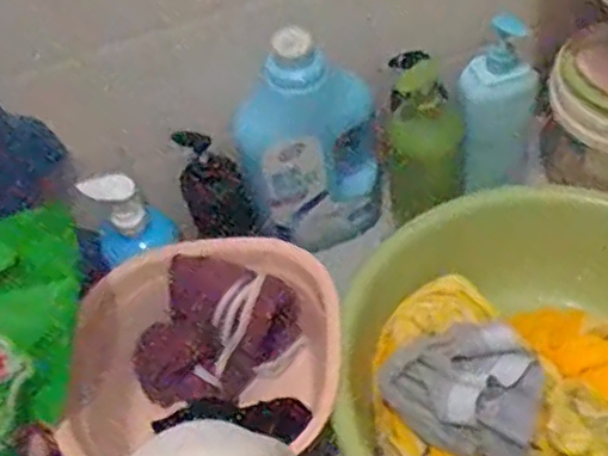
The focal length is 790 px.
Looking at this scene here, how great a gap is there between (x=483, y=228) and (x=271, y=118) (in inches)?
9.56

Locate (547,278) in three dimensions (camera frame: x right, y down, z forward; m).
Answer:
(0.253, 0.052, 0.798)

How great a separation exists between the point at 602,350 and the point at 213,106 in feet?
1.547

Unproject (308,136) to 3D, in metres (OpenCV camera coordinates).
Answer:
(0.008, -0.093, 0.834)

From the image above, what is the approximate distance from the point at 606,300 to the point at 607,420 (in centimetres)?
12.4

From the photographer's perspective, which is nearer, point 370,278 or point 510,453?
point 510,453

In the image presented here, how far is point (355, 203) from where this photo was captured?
0.951 m

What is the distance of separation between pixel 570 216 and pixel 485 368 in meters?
0.189

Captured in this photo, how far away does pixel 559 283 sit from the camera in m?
0.795

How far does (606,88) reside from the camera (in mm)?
861

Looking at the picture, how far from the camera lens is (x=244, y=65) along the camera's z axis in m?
0.835

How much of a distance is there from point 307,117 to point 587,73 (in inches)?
12.33

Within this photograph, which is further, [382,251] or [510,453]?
[382,251]

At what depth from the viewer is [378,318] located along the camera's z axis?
0.833 metres

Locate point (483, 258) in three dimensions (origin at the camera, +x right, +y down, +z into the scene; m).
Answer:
(0.189, 0.032, 0.816)

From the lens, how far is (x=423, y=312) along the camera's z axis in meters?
0.812

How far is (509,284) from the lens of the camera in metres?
0.810

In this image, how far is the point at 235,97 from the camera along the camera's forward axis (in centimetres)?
86.3

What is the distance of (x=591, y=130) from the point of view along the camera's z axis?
2.911 feet

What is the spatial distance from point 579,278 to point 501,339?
13.0 cm
